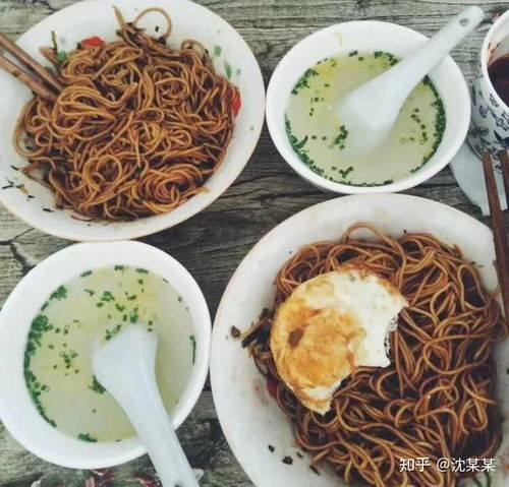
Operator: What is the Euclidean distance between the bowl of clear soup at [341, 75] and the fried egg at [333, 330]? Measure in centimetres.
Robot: 16.9 cm.
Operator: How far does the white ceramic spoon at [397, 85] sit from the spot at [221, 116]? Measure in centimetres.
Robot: 11.2 cm.
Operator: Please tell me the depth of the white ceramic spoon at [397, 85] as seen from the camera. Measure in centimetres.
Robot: 59.0 cm.
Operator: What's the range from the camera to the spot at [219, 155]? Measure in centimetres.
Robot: 63.7 cm.
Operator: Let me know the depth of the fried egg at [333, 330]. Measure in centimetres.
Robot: 56.8 cm.
